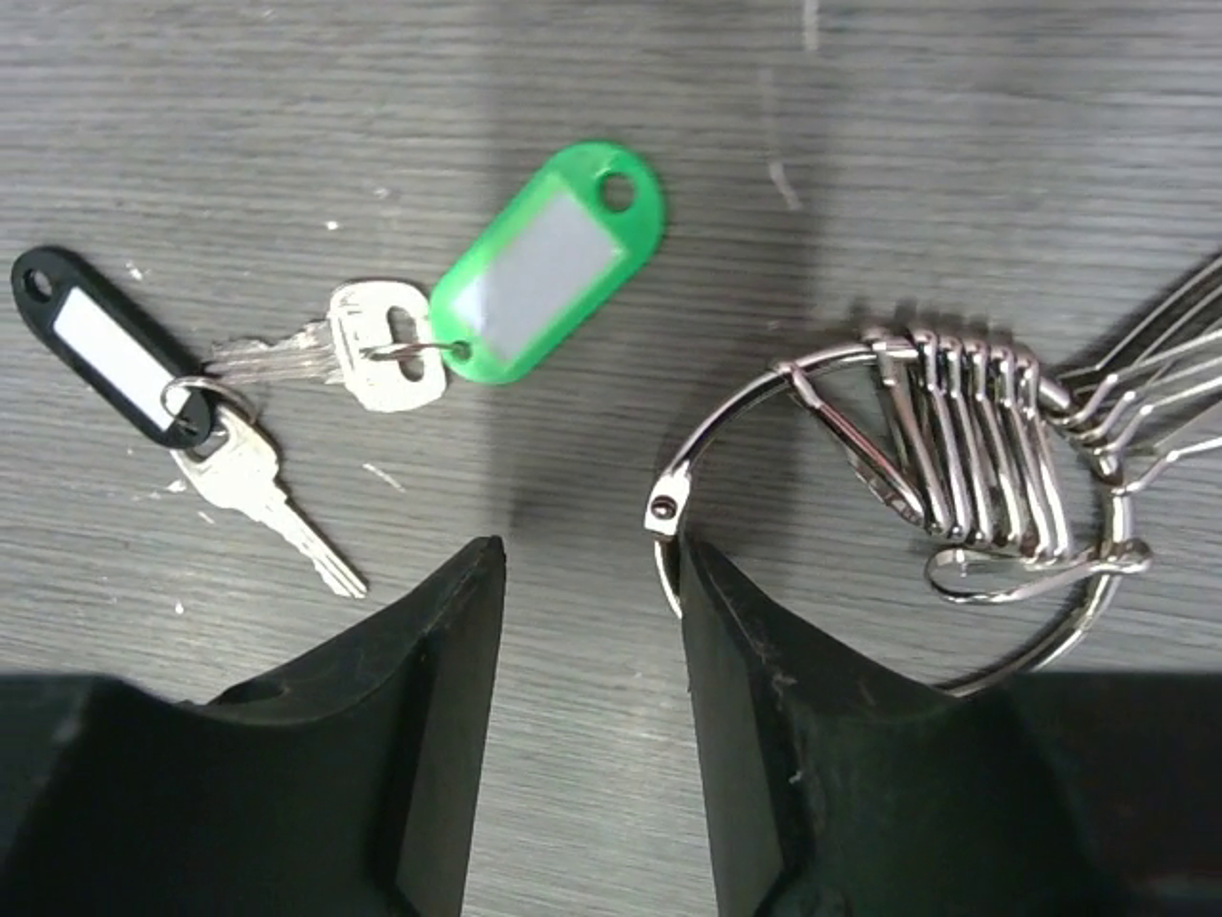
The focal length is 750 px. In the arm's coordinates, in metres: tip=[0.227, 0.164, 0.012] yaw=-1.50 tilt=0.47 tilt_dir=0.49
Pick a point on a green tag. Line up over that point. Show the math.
Green tag: pixel (566, 243)
Going straight down, the gripper lands at: (594, 546)
Offset right in the picture ≈ -0.004 m
Offset up in the picture ≈ 0.061 m
Picture right, in the arm's axes = (cos(yaw), sin(yaw)) = (cos(-1.50), sin(-1.50)) = (0.071, -0.997)
Picture up, in the arm's axes = (-sin(yaw), cos(yaw)) = (0.997, 0.071)
Move = offset right × picture right + offset up × picture up = -0.004 × (0.071, -0.997) + 0.061 × (0.997, 0.071) = (0.061, 0.008) m
New position = tip + move = (0.227, 0.164) + (0.061, 0.008) = (0.288, 0.172) m
Length of the move = √(0.061² + 0.008²) = 0.062 m
Lined up before the move (within 0.02 m)? 0.062 ≥ 0.02, so no
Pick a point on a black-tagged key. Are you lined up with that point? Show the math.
Black-tagged key: pixel (73, 310)
Going straight down, the gripper lands at: (594, 546)
Offset right in the picture ≈ -0.105 m
Offset up in the picture ≈ 0.047 m
Picture right, in the arm's axes = (cos(yaw), sin(yaw)) = (cos(-1.50), sin(-1.50)) = (0.071, -0.997)
Picture up, in the arm's axes = (-sin(yaw), cos(yaw)) = (0.997, 0.071)
Move = offset right × picture right + offset up × picture up = -0.105 × (0.071, -0.997) + 0.047 × (0.997, 0.071) = (0.039, 0.108) m
New position = tip + move = (0.227, 0.164) + (0.039, 0.108) = (0.266, 0.272) m
Length of the move = √(0.039² + 0.108²) = 0.115 m
Lined up (within 0.02 m)? 0.115 ≥ 0.02, so no
